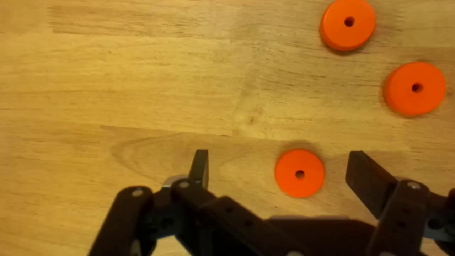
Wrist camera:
the orange disc - width:
1.5in
camera-to-orange disc distance:
7.7in
